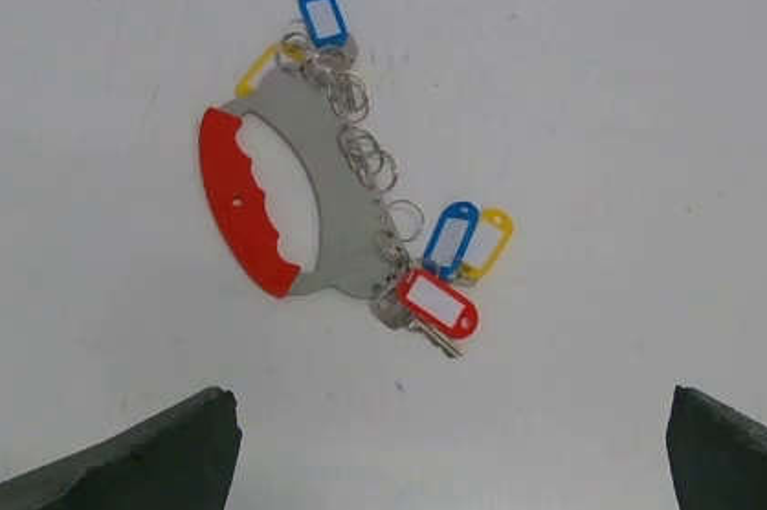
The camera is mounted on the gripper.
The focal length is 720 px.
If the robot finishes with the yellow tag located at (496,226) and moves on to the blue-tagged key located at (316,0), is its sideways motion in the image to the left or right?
left
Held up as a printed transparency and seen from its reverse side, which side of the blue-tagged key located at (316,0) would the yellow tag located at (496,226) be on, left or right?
left
